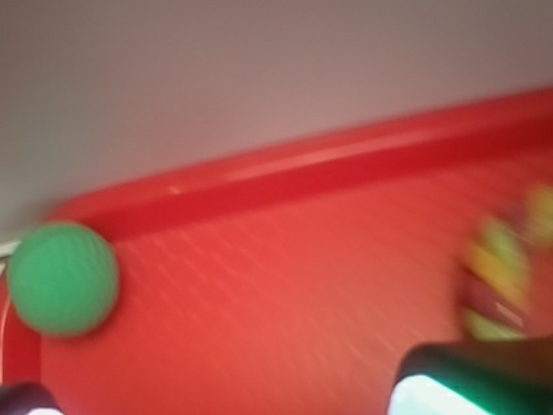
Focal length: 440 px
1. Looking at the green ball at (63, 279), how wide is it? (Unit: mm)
About 39 mm
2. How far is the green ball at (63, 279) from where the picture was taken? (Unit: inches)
About 5.8 in
